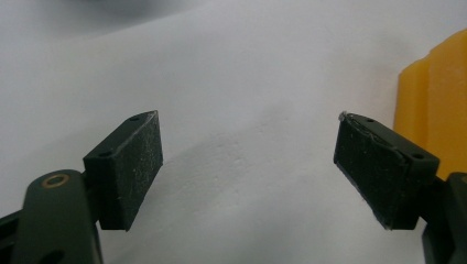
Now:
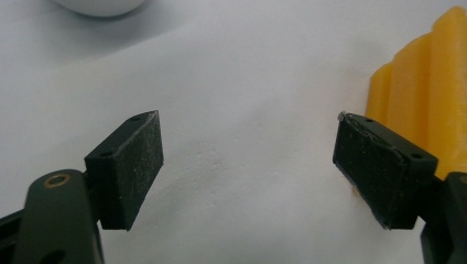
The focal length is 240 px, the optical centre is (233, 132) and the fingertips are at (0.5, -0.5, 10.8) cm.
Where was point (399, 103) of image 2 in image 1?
[444, 99]
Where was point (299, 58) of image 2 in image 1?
[324, 50]
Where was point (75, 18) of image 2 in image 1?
out of view
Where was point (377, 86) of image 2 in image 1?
[409, 83]
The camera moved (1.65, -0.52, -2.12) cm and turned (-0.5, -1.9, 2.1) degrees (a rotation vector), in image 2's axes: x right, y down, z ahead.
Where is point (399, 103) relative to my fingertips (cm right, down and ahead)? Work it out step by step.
In image 1: (444, 99)
Lens distortion: small
Corrected for the turn = (444, 99) rotated by (0.5, 1.9, -2.1) degrees = (457, 88)
Parallax in x = 457 - 399 = 58 px
Pixels from centre = 457 - 233 = 224 px
Depth = (focal length * move right - pixels from centre * move ahead) / parallax = (240 * 1.65 - 224 * (-2.12)) / 58 = (396 - (-474.88)) / 58 = 870.88 / 58 = 15.0 cm
Right of the camera = (x - centre x) * depth / focal length = (399 - 233) * 15.0 / 240 = 10.4 cm
Down from the camera = (y - centre y) * depth / focal length = (103 - 132) * 15.0 / 240 = -1.8 cm
Offset = (right, down, depth) - fingertips = (10.4, -1.8, 15.0) - (0.5, -0.5, 10.8) = (9.9, -1.3, 4.2) cm
Between the fingers? no
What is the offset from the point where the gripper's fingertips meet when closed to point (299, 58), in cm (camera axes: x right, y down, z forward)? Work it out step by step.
In image 1: (324, 50)
Lens distortion: small
Corrected for the turn = (324, 50) rotated by (0.5, 1.9, -2.1) degrees = (330, 43)
Parallax in x = 330 - 299 = 31 px
Pixels from centre = 330 - 233 = 97 px
Depth = (focal length * move right - pixels from centre * move ahead) / parallax = (240 * 1.65 - 97 * (-2.12)) / 31 = (396 - (-205.64)) / 31 = 601.64 / 31 = 19.4 cm
Right of the camera = (x - centre x) * depth / focal length = (299 - 233) * 19.4 / 240 = 5.3 cm
Down from the camera = (y - centre y) * depth / focal length = (58 - 132) * 19.4 / 240 = -6.0 cm
Offset = (right, down, depth) - fingertips = (5.3, -6.0, 19.4) - (0.5, -0.5, 10.8) = (4.8, -5.5, 8.6) cm
Between the fingers? no
